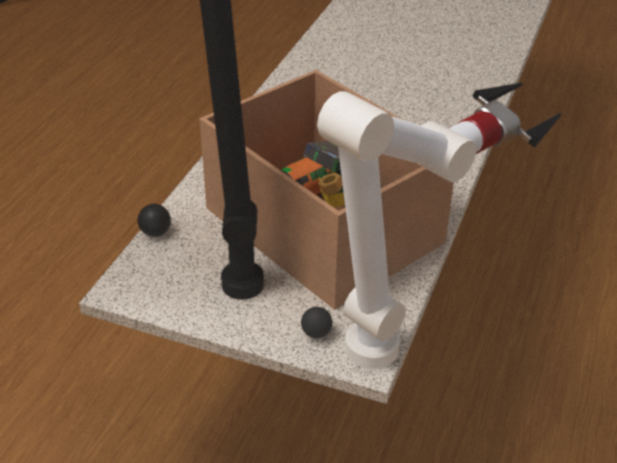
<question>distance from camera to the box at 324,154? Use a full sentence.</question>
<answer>From where the picture was taken, the box at 324,154 is about 1.78 metres away.</answer>
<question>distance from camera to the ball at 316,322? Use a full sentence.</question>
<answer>Along the camera's viewing axis, the ball at 316,322 is 1.60 metres out.</answer>
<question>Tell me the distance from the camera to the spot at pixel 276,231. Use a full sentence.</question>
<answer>The camera sees the spot at pixel 276,231 at a depth of 1.74 metres.</answer>
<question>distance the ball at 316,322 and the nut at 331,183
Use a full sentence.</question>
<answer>The vector from the ball at 316,322 to the nut at 331,183 has a length of 0.27 metres.</answer>
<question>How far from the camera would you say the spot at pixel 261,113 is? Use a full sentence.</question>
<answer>In camera coordinates, the spot at pixel 261,113 has a depth of 1.88 metres.</answer>
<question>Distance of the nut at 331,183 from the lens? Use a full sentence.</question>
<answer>From the viewpoint of this photo, the nut at 331,183 is 1.70 metres away.</answer>
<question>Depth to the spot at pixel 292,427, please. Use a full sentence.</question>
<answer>The camera's distance to the spot at pixel 292,427 comes out to 2.27 metres.</answer>
